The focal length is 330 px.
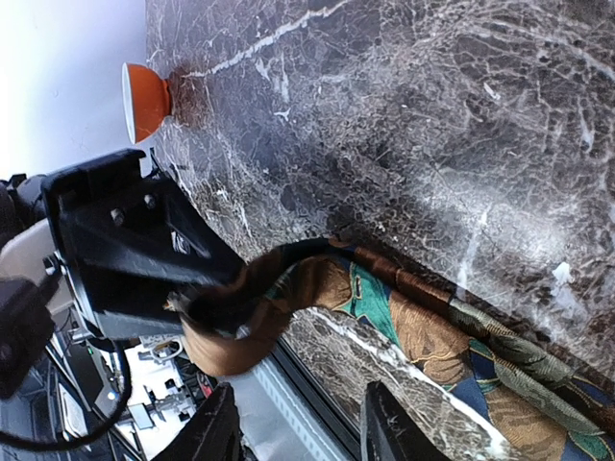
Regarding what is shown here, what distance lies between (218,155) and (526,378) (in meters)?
0.276

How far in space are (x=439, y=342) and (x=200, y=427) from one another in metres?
0.082

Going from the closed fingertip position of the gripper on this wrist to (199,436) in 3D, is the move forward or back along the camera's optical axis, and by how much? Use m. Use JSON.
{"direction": "back", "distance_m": 0.030}

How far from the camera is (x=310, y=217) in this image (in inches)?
7.21

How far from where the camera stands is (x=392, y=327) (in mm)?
124

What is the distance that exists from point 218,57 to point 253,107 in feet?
0.235

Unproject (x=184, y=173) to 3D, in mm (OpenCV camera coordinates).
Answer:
(-152, -77, 414)

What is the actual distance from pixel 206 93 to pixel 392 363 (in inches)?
10.42

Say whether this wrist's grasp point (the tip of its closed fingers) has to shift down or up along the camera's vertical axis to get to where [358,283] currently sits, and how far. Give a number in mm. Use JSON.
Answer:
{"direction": "up", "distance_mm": 30}

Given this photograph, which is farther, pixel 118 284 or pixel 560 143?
pixel 118 284

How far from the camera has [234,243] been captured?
0.305m

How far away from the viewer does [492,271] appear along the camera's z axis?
0.096m

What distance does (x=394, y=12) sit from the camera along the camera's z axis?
98 mm

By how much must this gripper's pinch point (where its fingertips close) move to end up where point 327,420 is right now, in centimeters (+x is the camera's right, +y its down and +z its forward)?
(2.3, 10.2, 14.4)

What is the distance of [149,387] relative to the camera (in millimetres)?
3086

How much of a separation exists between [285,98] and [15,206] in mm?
197

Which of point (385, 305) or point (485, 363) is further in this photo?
point (385, 305)

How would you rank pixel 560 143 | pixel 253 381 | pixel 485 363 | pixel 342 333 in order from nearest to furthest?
pixel 560 143 → pixel 485 363 → pixel 342 333 → pixel 253 381

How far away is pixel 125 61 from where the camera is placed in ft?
1.683

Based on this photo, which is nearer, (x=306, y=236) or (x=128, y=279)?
(x=128, y=279)

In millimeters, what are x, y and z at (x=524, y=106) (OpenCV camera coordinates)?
(63, -35, 73)

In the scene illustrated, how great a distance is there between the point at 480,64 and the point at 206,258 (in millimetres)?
123

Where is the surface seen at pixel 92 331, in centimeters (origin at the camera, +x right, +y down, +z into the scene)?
(-11.5, 5.6, 15.3)

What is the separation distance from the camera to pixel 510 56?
7.1 centimetres

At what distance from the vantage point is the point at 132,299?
0.154 m

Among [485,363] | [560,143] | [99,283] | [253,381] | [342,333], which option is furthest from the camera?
[253,381]

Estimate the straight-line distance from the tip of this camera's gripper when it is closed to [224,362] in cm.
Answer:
3.0
